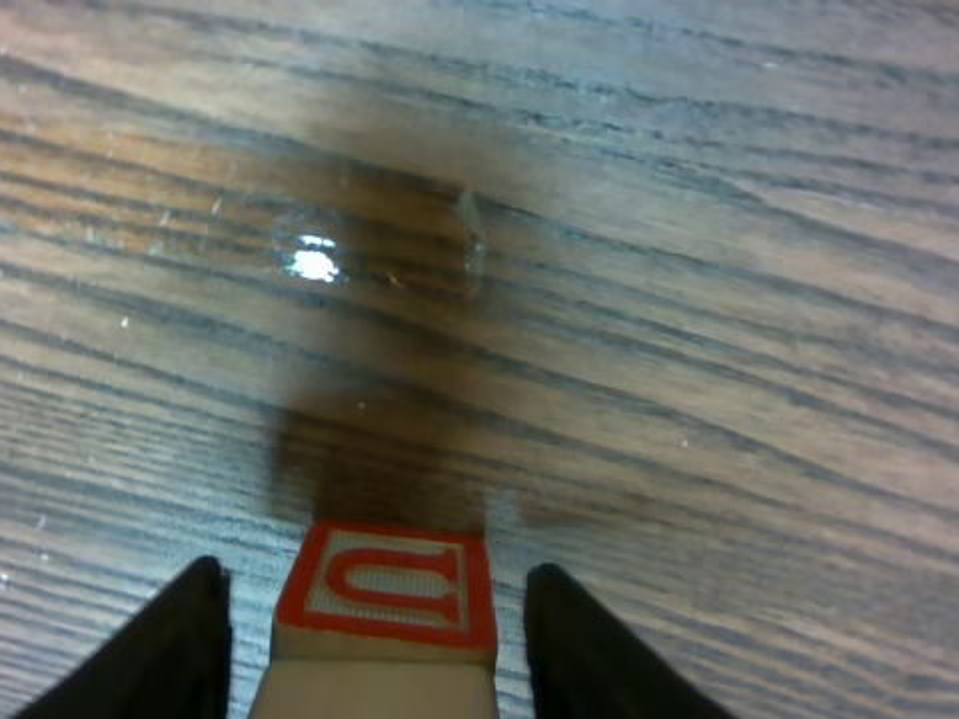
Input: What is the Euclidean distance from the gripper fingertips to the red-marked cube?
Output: 0.1 inches
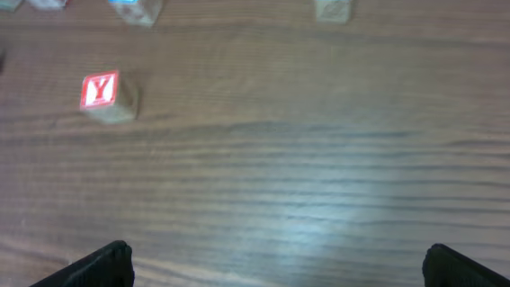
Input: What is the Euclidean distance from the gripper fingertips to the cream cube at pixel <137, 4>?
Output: 10.8 inches
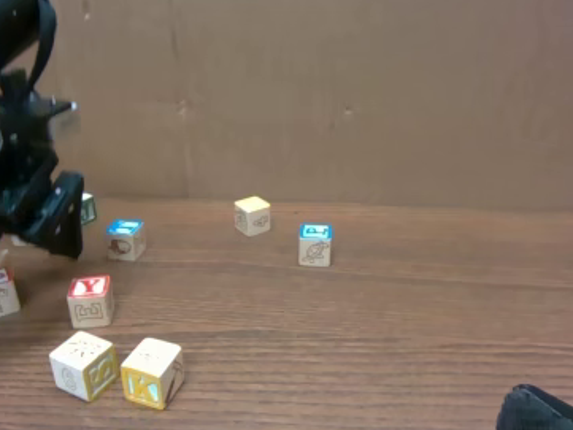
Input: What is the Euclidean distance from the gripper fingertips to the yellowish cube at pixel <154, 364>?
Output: 9.8 inches
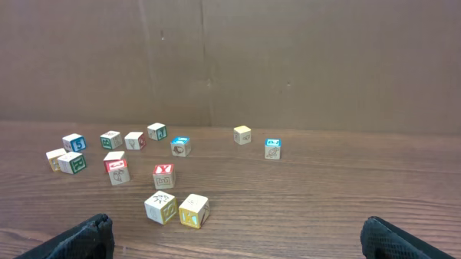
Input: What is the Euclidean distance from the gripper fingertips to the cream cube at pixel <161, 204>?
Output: 10.6 inches
